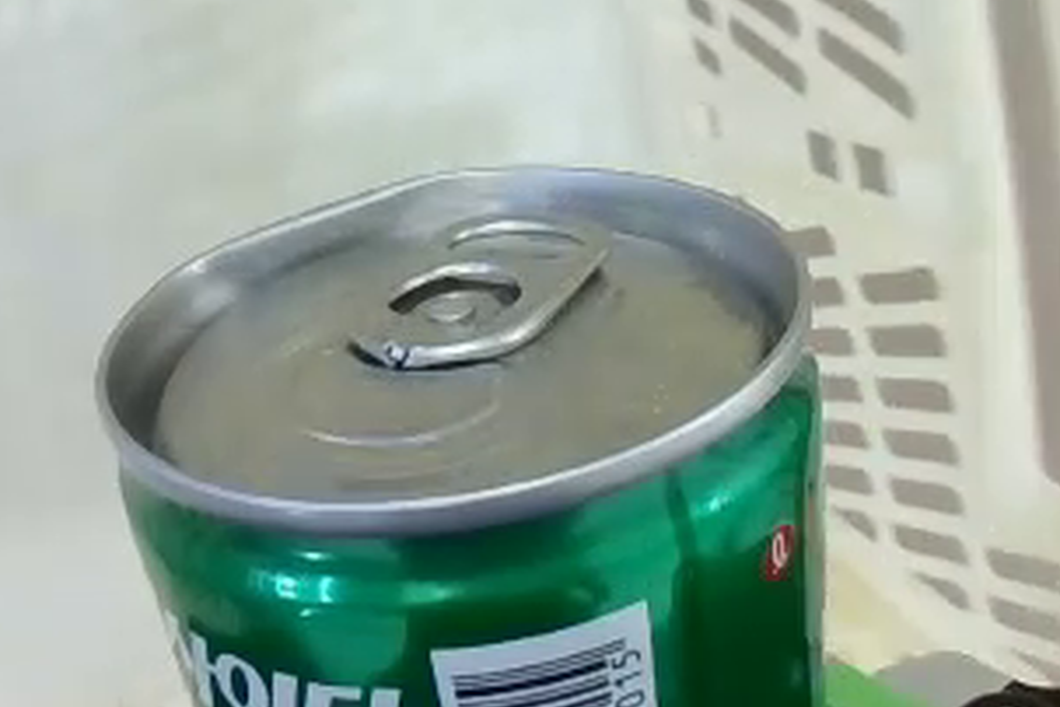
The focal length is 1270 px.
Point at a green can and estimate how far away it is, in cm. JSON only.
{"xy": [470, 477], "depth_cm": 8.4}
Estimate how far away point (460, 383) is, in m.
0.10
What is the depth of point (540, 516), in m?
0.08
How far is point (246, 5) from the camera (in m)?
0.29
